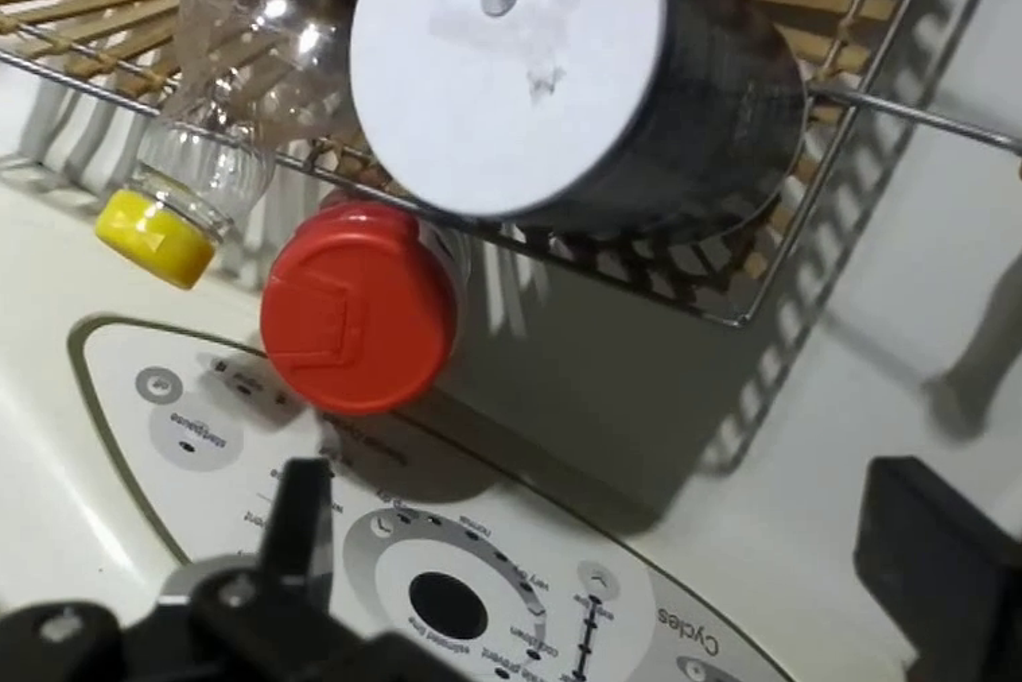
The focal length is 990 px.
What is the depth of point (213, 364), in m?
0.405
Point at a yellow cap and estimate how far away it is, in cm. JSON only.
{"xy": [154, 237], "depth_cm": 29.6}
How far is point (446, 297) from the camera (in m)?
0.322
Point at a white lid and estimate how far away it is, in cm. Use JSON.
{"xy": [509, 46], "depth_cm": 23.0}
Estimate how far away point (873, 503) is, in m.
0.158
